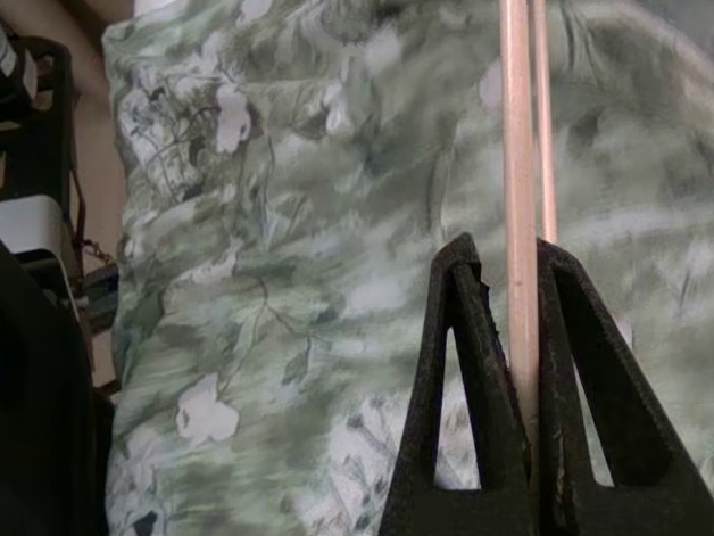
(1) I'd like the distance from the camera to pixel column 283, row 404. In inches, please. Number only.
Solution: 14.8
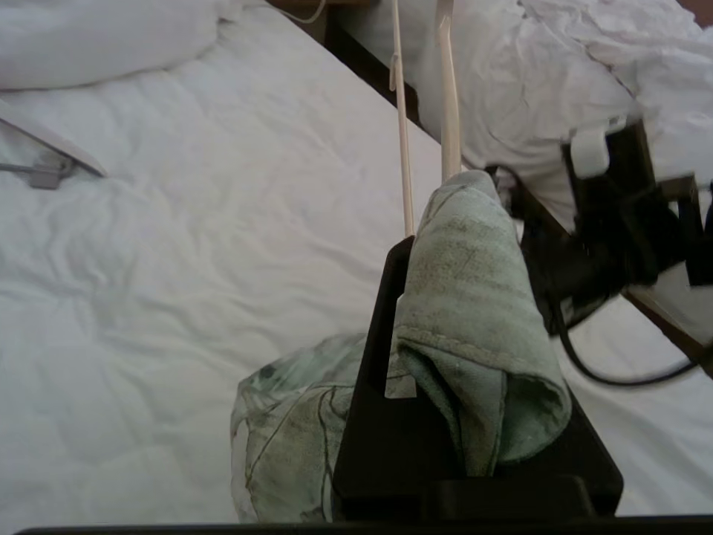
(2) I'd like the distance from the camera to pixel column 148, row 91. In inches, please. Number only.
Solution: 31.9
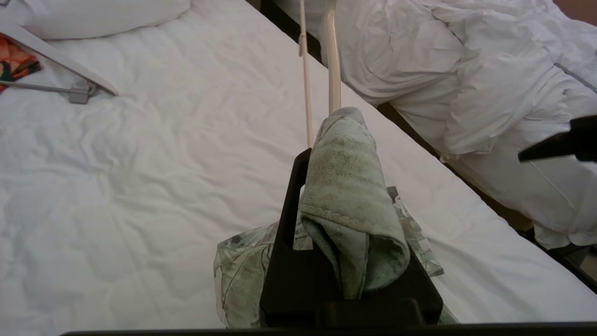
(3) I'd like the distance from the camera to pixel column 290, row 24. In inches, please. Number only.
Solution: 62.5
